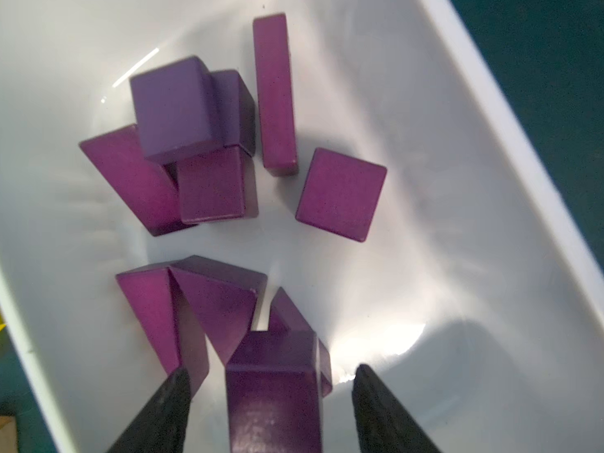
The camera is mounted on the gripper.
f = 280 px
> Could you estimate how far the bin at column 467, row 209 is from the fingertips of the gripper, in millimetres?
90 mm.
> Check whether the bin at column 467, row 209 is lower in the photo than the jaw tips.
No.
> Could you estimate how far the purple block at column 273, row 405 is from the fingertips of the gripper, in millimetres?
10 mm.
